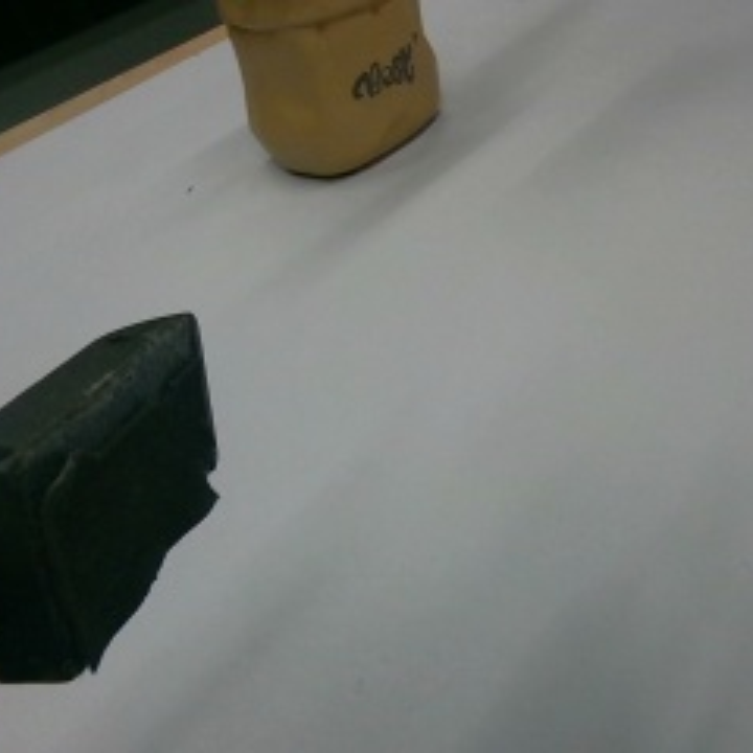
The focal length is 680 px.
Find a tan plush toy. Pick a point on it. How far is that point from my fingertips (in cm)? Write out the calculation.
Where the fingertips would meet: pixel (529, 415), depth ≈ 11.2 cm
Tan plush toy: pixel (337, 54), depth ≈ 25.1 cm
Ahead = object depth - fingertip depth = 25.1 - 11.2 = 13.9 cm
Right of the fingertips ≈ -5.8 cm
Down from the fingertips ≈ -12.5 cm
Total distance = sqrt(ahead^2 + right^2 + down^2) = sqrt(13.9^2 + (-5.8)^2 + (-12.5)^2) = 19.6 cm
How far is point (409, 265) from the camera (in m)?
0.23
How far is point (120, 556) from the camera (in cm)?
7.4
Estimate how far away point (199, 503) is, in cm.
9.1
